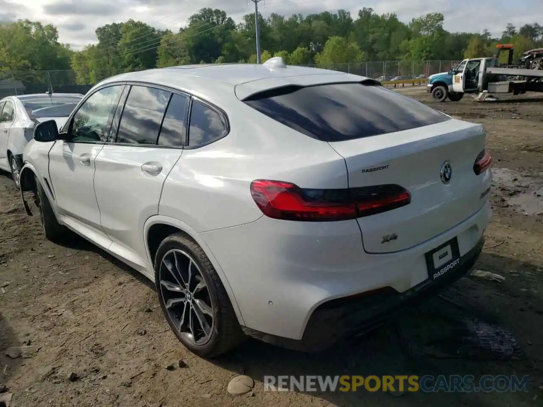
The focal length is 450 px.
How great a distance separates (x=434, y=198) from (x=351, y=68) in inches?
2240

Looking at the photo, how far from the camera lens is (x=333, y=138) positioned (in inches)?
92.3

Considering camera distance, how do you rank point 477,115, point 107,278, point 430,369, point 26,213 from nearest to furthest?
point 430,369 → point 107,278 → point 26,213 → point 477,115

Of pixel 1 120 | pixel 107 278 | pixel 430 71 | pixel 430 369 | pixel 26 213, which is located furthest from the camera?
pixel 430 71

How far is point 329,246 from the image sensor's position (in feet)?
6.88

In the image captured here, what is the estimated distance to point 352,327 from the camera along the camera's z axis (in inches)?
86.2

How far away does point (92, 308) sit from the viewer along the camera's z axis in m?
3.58

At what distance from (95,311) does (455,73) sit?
22.8 m

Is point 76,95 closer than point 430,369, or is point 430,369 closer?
point 430,369

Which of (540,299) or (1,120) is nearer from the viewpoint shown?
(540,299)

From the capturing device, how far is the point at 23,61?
75750 millimetres

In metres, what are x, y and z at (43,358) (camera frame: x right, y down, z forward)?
(-1.50, 1.02, 2.96)

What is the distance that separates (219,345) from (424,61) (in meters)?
70.3

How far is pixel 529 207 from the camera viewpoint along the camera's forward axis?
5637mm

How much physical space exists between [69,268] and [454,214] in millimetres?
3545

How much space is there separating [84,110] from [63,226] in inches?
56.1

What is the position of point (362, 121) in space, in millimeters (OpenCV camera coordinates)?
(527, -473, 2588)

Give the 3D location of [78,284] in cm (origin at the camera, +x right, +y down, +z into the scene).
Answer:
(-173, 72, 402)

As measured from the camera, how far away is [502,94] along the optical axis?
23.6 metres

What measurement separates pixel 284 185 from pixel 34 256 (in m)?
3.65

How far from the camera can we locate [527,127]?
41.1 ft

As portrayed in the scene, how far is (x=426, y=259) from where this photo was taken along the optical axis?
240 centimetres

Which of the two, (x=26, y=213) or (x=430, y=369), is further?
(x=26, y=213)
